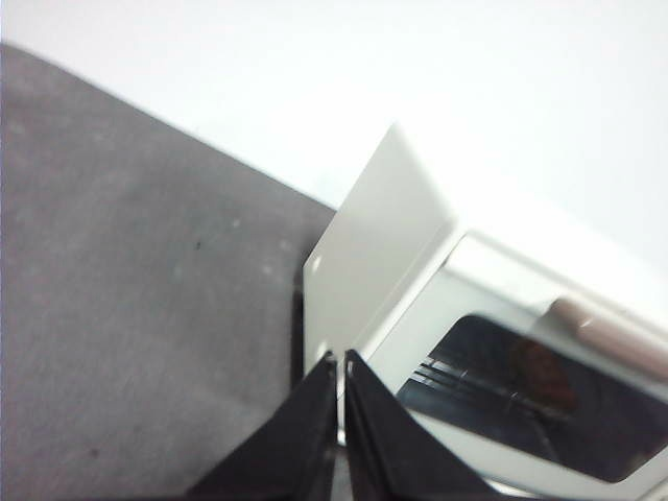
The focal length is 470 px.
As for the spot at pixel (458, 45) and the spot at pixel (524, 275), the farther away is the spot at pixel (458, 45).
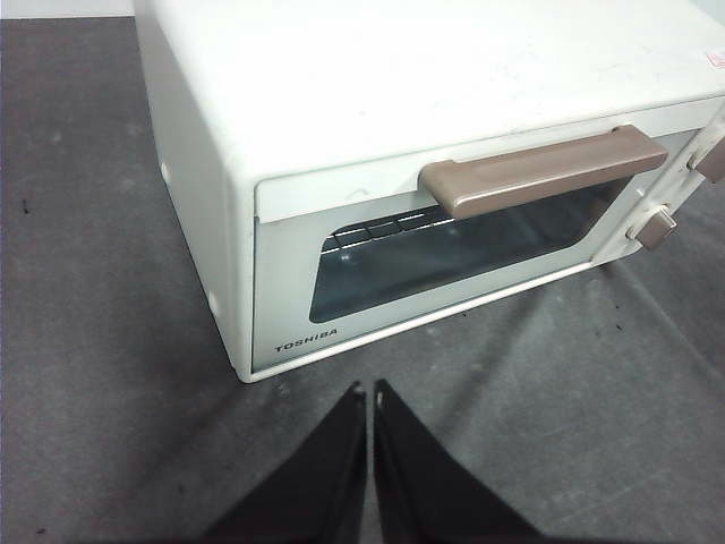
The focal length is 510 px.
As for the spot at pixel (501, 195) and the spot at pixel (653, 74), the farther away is the spot at pixel (653, 74).
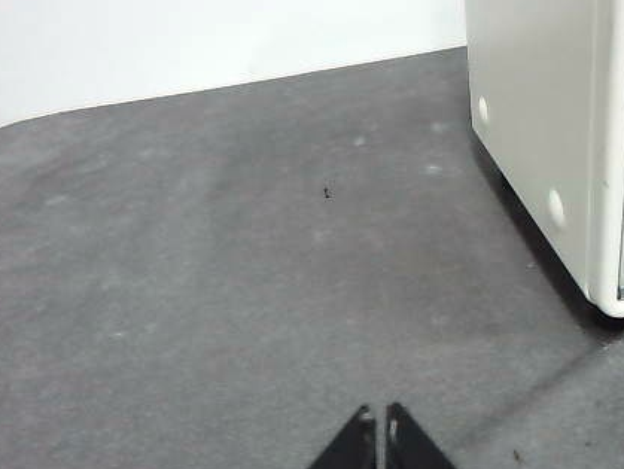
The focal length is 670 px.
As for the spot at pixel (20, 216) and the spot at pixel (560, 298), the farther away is the spot at pixel (20, 216).
